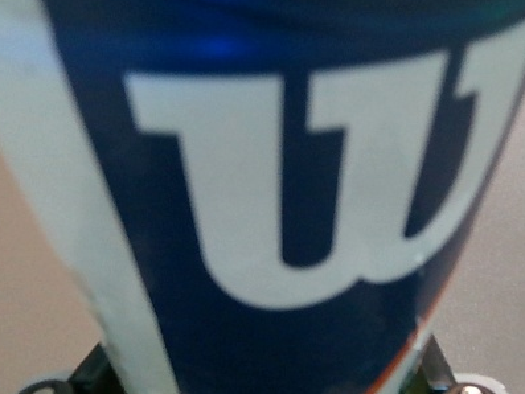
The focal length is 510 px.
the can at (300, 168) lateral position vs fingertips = 1 cm right
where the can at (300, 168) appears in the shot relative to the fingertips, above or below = above
